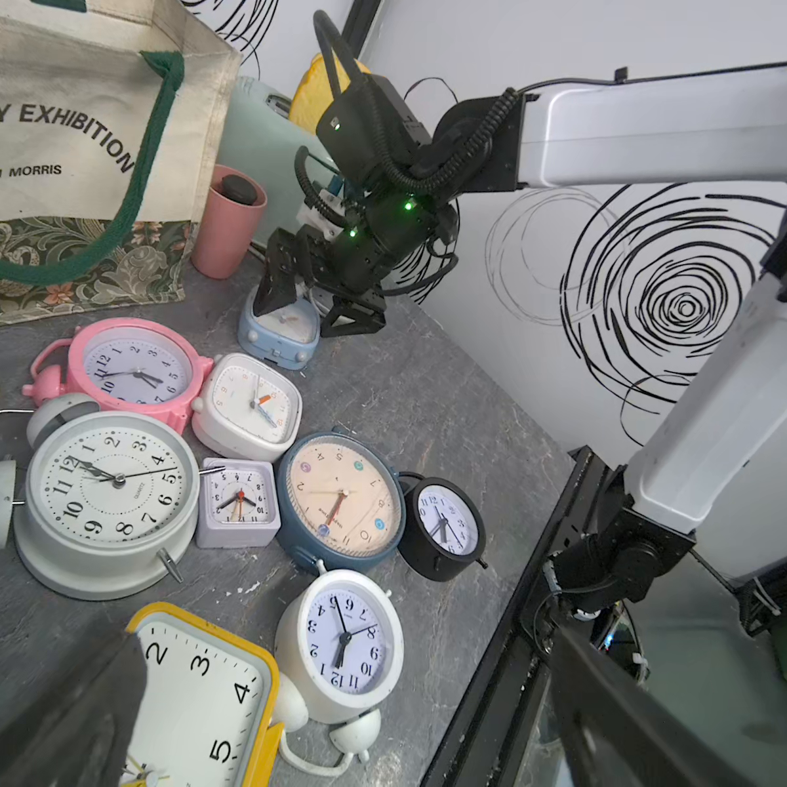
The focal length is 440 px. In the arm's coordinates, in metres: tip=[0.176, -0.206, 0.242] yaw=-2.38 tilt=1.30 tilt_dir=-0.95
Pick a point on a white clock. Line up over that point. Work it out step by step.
White clock: at (248, 405)
Going straight down, the gripper lands at: (167, 779)
Gap right in the image ≈ 0.004 m
Gap up in the image ≈ 0.256 m
Image right, in the arm's axes = (cos(yaw), sin(yaw)) = (cos(-2.38), sin(-2.38)) = (-0.724, -0.690)
Image up, in the arm's axes = (-sin(yaw), cos(yaw)) = (0.690, -0.724)
Move = gap right · image right + gap up · image up = 0.004 · (-0.724, -0.690) + 0.256 · (0.690, -0.724) = (0.174, -0.188) m
Goal = tip + move = (0.176, -0.206) + (0.174, -0.188) = (0.350, -0.394) m
Length of the move = √(0.174² + (-0.188)²) = 0.256 m
Already lined up (within 0.02 m)? 0.256 ≥ 0.02, so no
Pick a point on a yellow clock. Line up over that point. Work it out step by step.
Yellow clock: at (204, 739)
Going straight down, the gripper lands at: (167, 779)
Gap right in the image ≈ 0.018 m
Gap up in the image ≈ 0.019 m
Image right, in the arm's axes = (cos(yaw), sin(yaw)) = (cos(-2.38), sin(-2.38)) = (-0.724, -0.690)
Image up, in the arm's axes = (-sin(yaw), cos(yaw)) = (0.690, -0.724)
Move = gap right · image right + gap up · image up = 0.018 · (-0.724, -0.690) + 0.019 · (0.690, -0.724) = (0.000, -0.026) m
Goal = tip + move = (0.176, -0.206) + (0.000, -0.026) = (0.176, -0.232) m
Length of the move = √(0.000² + (-0.026)²) = 0.026 m
Already lined up (within 0.02 m)? 0.026 ≥ 0.02, so no
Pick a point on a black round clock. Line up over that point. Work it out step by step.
Black round clock: at (445, 536)
Going straight down, the gripper lands at: (167, 779)
Gap right in the image ≈ 0.209 m
Gap up in the image ≈ 0.180 m
Image right, in the arm's axes = (cos(yaw), sin(yaw)) = (cos(-2.38), sin(-2.38)) = (-0.724, -0.690)
Image up, in the arm's axes = (-sin(yaw), cos(yaw)) = (0.690, -0.724)
Move = gap right · image right + gap up · image up = 0.209 · (-0.724, -0.690) + 0.180 · (0.690, -0.724) = (-0.027, -0.275) m
Goal = tip + move = (0.176, -0.206) + (-0.027, -0.275) = (0.149, -0.481) m
Length of the move = √((-0.027)² + (-0.275)²) = 0.276 m
Already lined up (within 0.02 m)? 0.276 ≥ 0.02, so no
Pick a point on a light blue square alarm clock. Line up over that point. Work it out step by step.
Light blue square alarm clock: at (279, 337)
Going straight down, the gripper lands at: (167, 779)
Gap right in the image ≈ 0.021 m
Gap up in the image ≈ 0.360 m
Image right, in the arm's axes = (cos(yaw), sin(yaw)) = (cos(-2.38), sin(-2.38)) = (-0.724, -0.690)
Image up, in the arm's axes = (-sin(yaw), cos(yaw)) = (0.690, -0.724)
Move = gap right · image right + gap up · image up = 0.021 · (-0.724, -0.690) + 0.360 · (0.690, -0.724) = (0.233, -0.275) m
Goal = tip + move = (0.176, -0.206) + (0.233, -0.275) = (0.409, -0.481) m
Length of the move = √(0.233² + (-0.275)²) = 0.360 m
Already lined up (within 0.02 m)? 0.360 ≥ 0.02, so no
